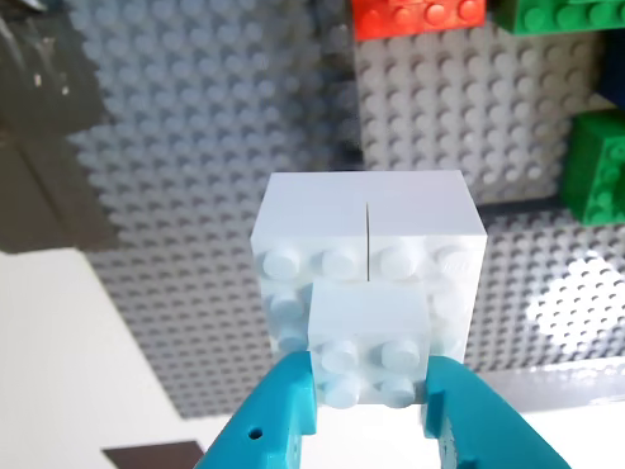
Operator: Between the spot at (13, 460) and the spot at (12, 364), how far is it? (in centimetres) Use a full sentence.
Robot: In the real scene, the spot at (12, 364) and the spot at (13, 460) are separated by 9.3 cm, point to point.
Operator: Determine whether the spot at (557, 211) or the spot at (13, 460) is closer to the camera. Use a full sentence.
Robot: Checking the spot at (557, 211) against the spot at (13, 460), the one with less depth is the spot at (557, 211).
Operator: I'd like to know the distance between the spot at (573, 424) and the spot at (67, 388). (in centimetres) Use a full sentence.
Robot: Going straight from the spot at (573, 424) to the spot at (67, 388) covers 27.0 cm.
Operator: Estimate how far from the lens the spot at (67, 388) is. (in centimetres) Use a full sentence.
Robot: From the look of it, the spot at (67, 388) is 22.3 cm from the camera.
